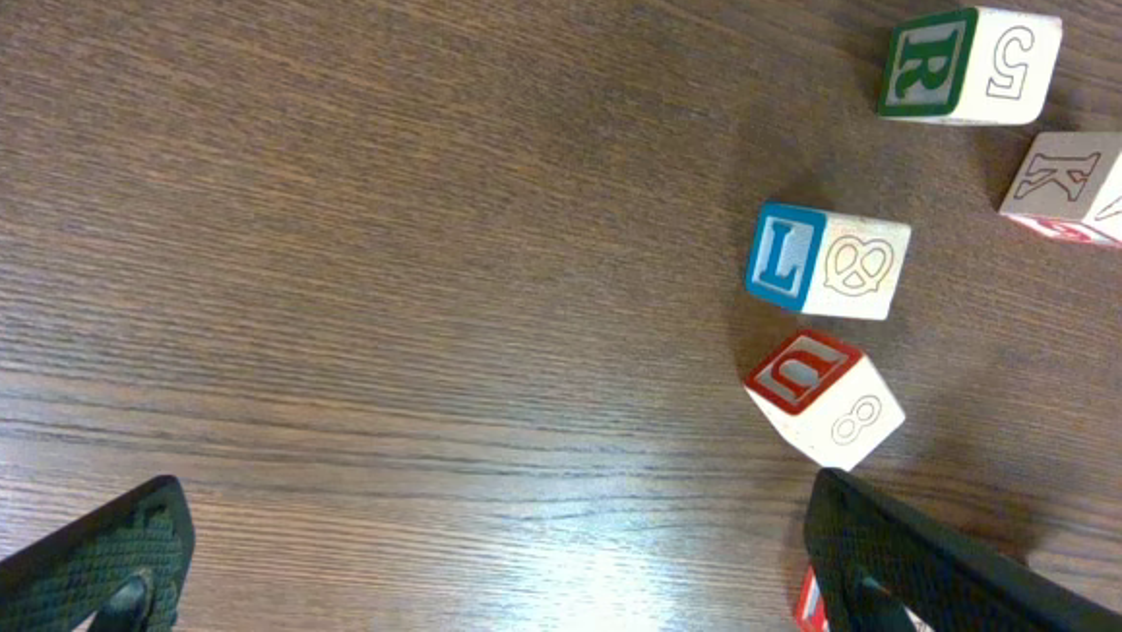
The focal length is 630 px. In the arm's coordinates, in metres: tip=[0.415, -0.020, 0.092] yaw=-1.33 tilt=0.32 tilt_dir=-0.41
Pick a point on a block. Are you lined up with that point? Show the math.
Block: at (973, 57)
Spot straight below the gripper: (434, 329)
Error right in the image ≈ 0.149 m
Error up in the image ≈ 0.082 m
Image right, in the arm's axes = (cos(yaw), sin(yaw)) = (cos(-1.33), sin(-1.33)) = (0.238, -0.971)
Image up, in the arm's axes = (-sin(yaw), cos(yaw)) = (0.971, 0.238)
Move = error right × image right + error up × image up = 0.149 × (0.238, -0.971) + 0.082 × (0.971, 0.238) = (0.115, -0.125) m
New position = tip + move = (0.415, -0.020) + (0.115, -0.125) = (0.530, -0.145) m
Distance to move = √(0.115² + (-0.125)²) = 0.170 m
Lined up (within 0.02 m)? 0.170 ≥ 0.02, so no
